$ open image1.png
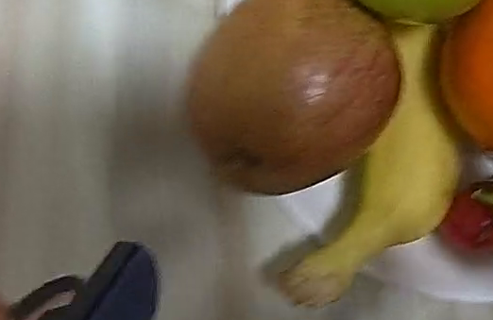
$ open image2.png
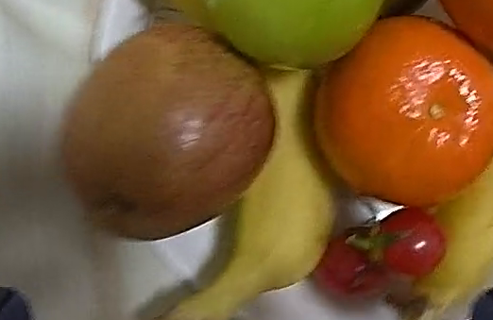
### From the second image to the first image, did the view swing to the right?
No.

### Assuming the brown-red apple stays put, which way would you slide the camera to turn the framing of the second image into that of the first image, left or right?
Left.

